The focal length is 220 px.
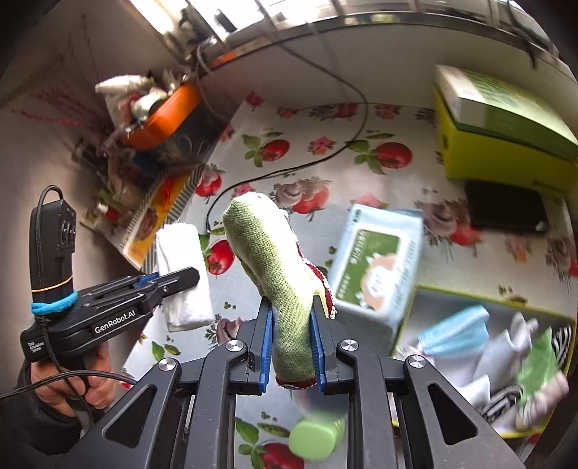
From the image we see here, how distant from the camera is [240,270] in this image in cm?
35.5

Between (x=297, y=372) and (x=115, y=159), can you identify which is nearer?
(x=297, y=372)

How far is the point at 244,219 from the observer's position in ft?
0.366

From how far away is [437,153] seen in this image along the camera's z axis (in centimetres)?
29.1

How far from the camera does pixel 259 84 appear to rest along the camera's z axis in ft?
1.411

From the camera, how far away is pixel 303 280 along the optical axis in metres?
0.110

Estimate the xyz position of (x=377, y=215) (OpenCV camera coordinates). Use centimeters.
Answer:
(9.9, -3.3, 23.3)

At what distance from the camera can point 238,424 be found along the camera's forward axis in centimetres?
24.3

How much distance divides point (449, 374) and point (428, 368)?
0.666 feet

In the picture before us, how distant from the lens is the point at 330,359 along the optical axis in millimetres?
72

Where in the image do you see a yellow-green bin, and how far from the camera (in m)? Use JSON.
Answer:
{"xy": [466, 299], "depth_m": 0.179}

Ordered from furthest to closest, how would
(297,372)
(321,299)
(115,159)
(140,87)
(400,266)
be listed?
(115,159) > (140,87) > (400,266) > (321,299) > (297,372)

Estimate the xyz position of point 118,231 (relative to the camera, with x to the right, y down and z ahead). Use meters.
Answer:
(-0.678, -0.057, 0.696)

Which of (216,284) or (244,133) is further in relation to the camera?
(244,133)

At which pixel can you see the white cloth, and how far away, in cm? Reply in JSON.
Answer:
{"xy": [184, 306], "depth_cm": 18.0}

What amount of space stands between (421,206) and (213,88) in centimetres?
56.8

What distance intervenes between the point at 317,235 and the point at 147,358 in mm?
432

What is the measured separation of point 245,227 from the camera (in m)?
0.111

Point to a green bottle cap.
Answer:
(312, 438)

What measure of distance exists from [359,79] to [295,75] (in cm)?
14.1
